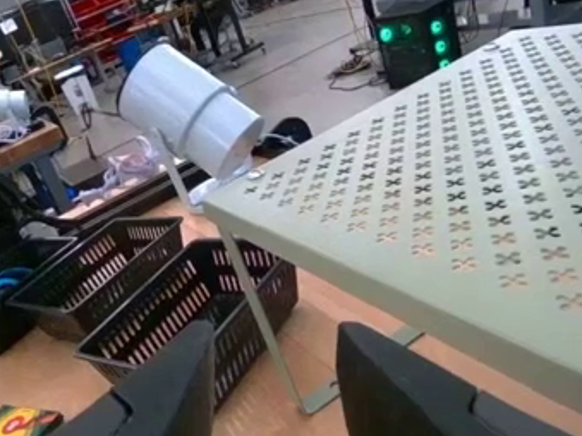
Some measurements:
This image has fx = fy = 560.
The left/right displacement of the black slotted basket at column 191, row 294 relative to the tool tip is 4.4 cm left.
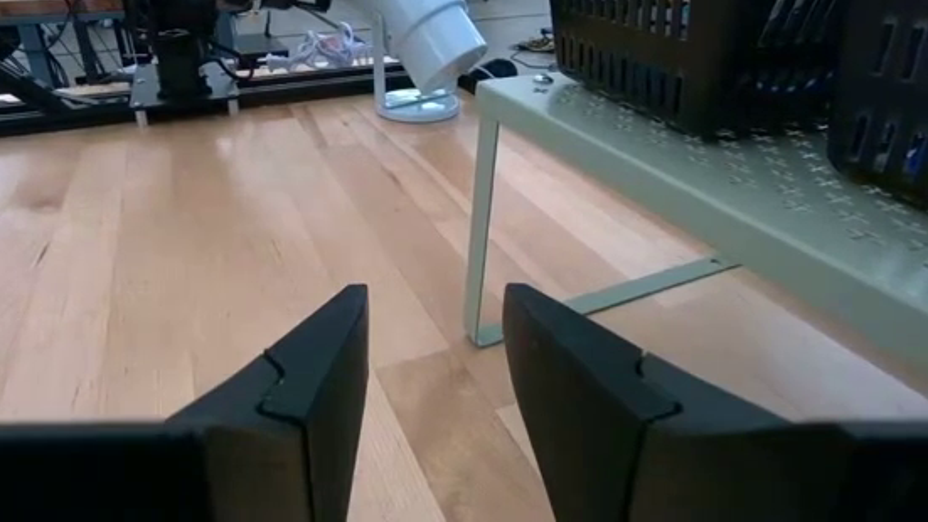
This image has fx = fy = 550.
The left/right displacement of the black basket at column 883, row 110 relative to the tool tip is 11.3 cm right.
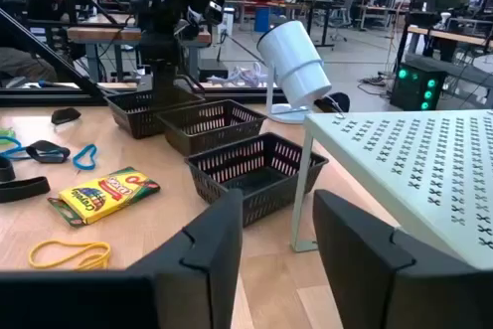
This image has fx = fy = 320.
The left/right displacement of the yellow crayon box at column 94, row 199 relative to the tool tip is 19.7 cm left.
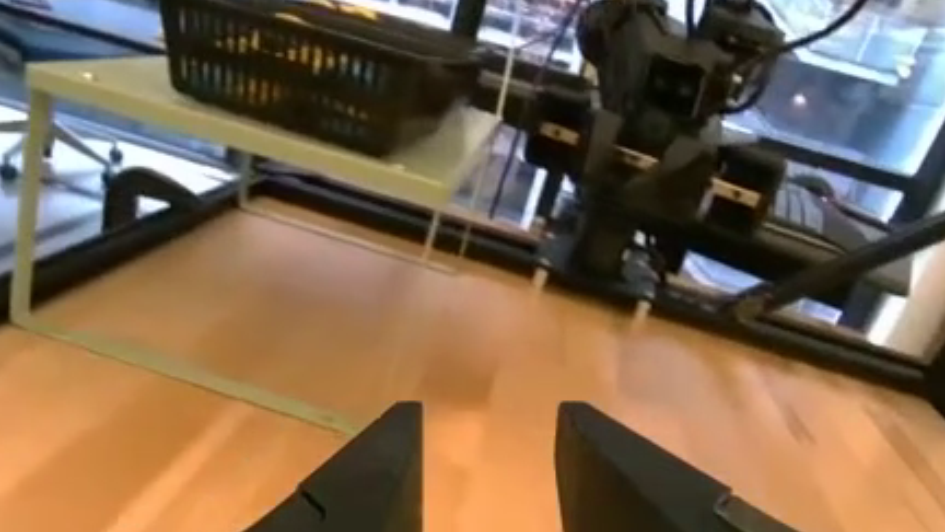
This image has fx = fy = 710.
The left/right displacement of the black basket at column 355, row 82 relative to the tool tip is 4.4 cm left.
